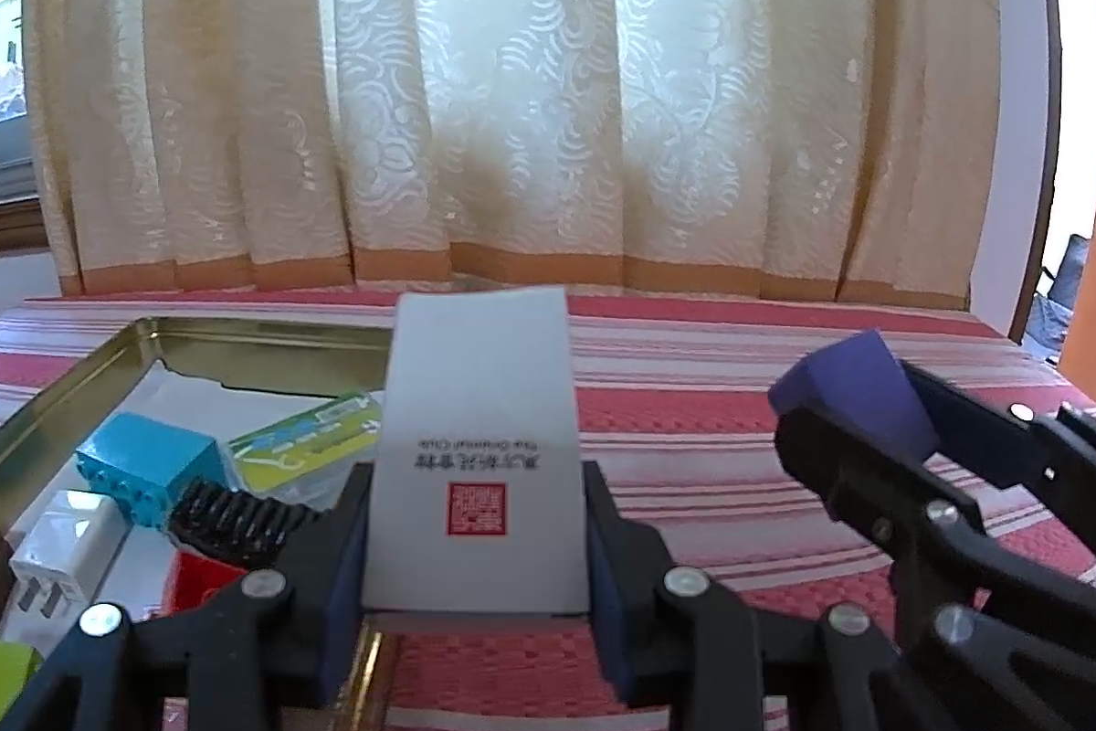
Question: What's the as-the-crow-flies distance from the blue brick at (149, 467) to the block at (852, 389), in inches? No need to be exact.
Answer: Looks like 10 in.

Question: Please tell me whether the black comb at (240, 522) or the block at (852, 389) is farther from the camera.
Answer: The black comb is further away.

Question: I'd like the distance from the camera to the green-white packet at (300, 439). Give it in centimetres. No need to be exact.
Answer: Close to 23 cm.

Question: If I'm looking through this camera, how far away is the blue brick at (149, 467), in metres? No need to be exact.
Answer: I'd say 0.20 m.

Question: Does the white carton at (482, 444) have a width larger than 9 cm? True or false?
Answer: False.

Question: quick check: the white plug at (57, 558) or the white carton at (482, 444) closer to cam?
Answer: Going with the white carton.

